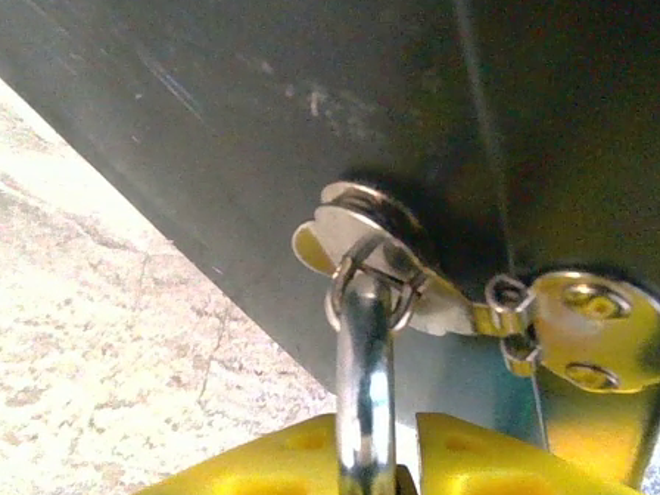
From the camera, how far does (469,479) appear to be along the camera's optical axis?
0.07 metres

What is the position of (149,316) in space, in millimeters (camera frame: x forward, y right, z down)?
(112, -34, 13)

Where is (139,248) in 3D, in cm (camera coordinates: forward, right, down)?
(10.5, -3.4, 0.0)

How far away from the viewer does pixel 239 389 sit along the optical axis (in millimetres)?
141

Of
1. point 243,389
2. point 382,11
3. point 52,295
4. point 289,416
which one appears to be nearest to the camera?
point 382,11

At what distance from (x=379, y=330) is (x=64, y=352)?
5.8 centimetres

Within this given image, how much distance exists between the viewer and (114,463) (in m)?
0.11

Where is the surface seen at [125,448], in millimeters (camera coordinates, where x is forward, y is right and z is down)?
(116, -39, 39)

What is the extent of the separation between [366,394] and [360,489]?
10 mm

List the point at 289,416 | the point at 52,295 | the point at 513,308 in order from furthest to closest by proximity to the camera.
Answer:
the point at 289,416 → the point at 52,295 → the point at 513,308

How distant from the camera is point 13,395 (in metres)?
0.09

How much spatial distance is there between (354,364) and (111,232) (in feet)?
0.18

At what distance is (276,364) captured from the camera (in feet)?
0.50

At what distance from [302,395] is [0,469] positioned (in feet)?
0.27

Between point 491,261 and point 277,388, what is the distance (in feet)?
0.32

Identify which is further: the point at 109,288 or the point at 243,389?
the point at 243,389

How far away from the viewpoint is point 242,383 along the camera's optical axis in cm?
14.1

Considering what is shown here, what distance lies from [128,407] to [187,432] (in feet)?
0.07

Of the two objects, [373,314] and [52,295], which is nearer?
[373,314]

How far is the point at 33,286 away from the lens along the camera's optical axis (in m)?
0.09

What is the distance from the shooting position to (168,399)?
0.12 metres

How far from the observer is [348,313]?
7.1 cm

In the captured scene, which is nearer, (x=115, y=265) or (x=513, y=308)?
(x=513, y=308)
